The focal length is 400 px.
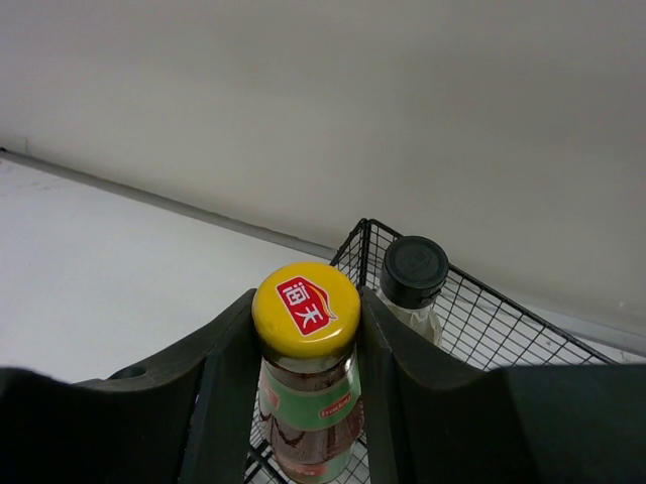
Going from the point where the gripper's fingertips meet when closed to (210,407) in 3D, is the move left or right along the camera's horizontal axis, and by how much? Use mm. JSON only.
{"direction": "left", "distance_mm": 17}

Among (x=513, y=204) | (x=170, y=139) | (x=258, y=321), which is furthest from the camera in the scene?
(x=170, y=139)

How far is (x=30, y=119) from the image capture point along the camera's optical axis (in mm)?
614

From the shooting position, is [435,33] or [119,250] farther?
[119,250]

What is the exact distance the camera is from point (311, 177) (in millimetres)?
478

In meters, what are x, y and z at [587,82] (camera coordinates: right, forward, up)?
(0.198, 0.297, 0.123)

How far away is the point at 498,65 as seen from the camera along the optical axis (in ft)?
1.02

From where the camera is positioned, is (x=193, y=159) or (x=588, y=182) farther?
(x=193, y=159)

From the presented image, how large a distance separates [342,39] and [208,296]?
33.8 centimetres

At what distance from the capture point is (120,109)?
1.698 feet

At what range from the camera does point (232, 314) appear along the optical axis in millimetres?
114

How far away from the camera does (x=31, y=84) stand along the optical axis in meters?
0.55

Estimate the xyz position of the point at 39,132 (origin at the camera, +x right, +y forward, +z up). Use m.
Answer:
(-0.457, 0.632, 0.180)

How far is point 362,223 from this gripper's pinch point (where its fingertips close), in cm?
13.7

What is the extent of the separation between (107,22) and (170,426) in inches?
19.56

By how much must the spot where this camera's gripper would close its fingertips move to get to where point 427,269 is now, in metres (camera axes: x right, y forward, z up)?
(0.053, 0.037, 0.008)

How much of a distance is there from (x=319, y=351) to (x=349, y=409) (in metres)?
0.05

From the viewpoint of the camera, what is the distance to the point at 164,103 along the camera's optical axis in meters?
0.48

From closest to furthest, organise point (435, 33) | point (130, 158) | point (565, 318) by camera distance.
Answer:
point (435, 33) < point (565, 318) < point (130, 158)

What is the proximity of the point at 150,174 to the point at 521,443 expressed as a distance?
0.64m

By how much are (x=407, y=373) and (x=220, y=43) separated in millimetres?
408

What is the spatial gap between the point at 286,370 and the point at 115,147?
0.58 m

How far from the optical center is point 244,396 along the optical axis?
0.11 meters

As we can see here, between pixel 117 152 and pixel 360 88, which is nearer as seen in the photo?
pixel 360 88

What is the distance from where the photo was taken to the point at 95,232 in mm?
583

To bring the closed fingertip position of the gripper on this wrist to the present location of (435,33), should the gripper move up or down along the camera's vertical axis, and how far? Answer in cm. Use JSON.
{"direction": "up", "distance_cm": 18.6}

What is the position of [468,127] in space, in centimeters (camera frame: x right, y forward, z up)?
(13.0, 35.9, 10.6)
